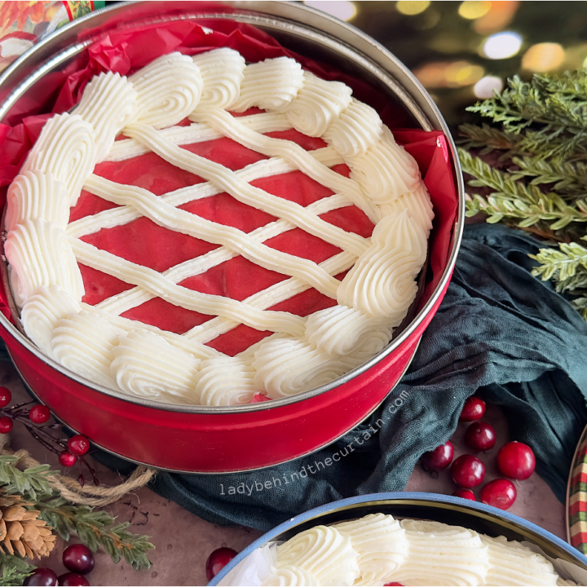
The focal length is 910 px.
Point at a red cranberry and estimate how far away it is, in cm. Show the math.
Position in the image: (218, 561)
Endpoints: (206, 578), (230, 549)
Size in the image = sqrt((230 - 206)^2 + (578 - 549)^2) = 38 px
True size: about 1.5 cm
Distance from the camera = focal length * true size / size in the image = 910 * 1.5 / 38 = 35.9 cm
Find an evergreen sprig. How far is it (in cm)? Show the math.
Position in the image: (96, 531)
Endpoints: (35, 503), (150, 562)
Size in the image = sqrt((150 - 35)^2 + (562 - 503)^2) = 129 px
True size: about 5.1 cm
Distance from the camera = focal length * true size / size in the image = 910 * 5.1 / 129 = 36.0 cm
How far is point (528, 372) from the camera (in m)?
0.405
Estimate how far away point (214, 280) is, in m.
0.382
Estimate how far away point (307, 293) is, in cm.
38.3
